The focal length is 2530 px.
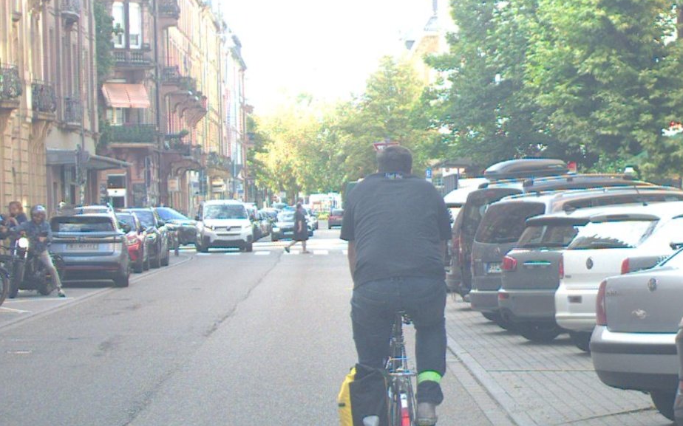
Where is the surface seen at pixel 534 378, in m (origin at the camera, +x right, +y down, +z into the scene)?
(1.70, 1.45, 22.28)

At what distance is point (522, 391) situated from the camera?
20.8 metres

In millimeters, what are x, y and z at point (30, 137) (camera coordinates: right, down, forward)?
(-8172, -1974, 66625)

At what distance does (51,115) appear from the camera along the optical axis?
7061cm

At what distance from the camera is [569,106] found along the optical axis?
77.5 metres

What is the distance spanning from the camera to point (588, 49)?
67361 mm

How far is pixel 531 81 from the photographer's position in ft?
258

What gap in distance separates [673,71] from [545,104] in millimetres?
8071

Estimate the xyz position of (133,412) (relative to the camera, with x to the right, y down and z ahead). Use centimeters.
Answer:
(-157, 150, 1912)

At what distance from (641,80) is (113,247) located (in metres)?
22.3

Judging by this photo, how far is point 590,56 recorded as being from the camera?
6826cm

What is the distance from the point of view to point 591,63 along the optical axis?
6787 cm

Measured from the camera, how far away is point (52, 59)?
71.3 metres

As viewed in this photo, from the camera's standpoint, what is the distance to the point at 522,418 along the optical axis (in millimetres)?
18579
